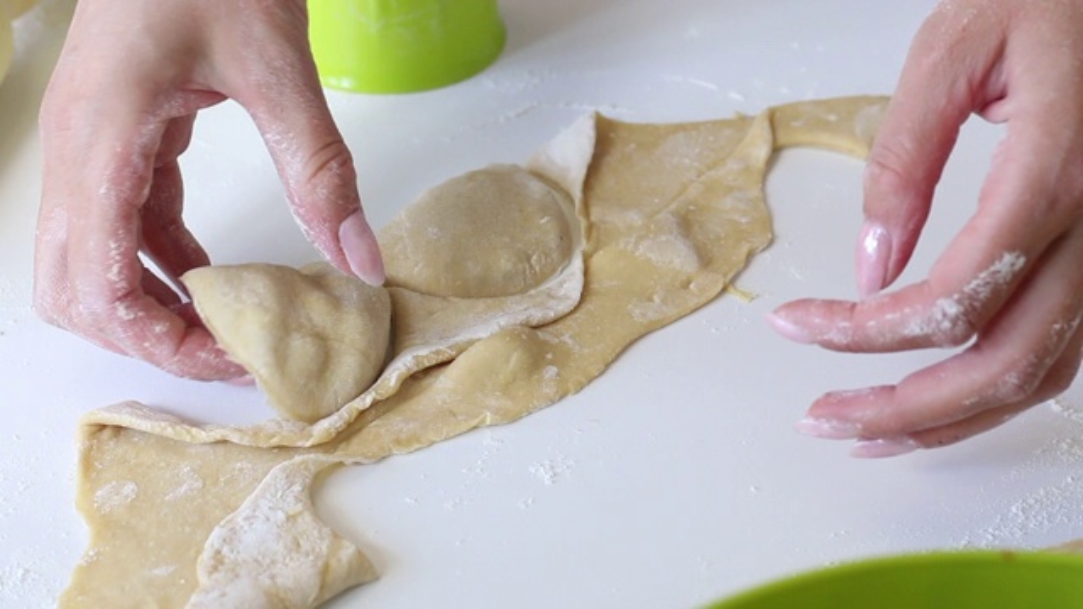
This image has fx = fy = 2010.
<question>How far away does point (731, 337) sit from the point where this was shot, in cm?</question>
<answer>approx. 60.2cm</answer>
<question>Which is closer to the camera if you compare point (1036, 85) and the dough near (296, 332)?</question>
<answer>point (1036, 85)</answer>
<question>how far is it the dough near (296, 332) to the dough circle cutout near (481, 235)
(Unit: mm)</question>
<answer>approx. 76mm</answer>
